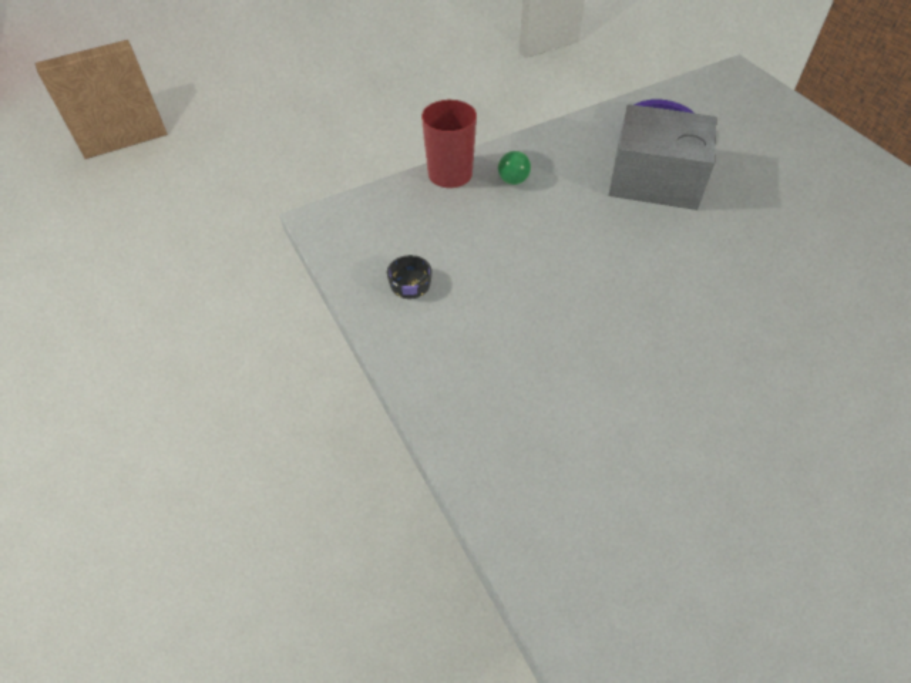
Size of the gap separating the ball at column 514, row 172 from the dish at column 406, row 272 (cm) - 17.4cm
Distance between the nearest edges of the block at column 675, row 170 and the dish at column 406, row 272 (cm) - 26.3cm
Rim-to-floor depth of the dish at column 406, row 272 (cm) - 1.9cm
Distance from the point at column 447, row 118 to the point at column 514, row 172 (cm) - 11.2cm
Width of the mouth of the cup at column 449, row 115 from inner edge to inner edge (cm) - 6.4cm
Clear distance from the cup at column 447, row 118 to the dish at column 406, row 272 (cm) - 14.5cm
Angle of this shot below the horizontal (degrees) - 53 degrees
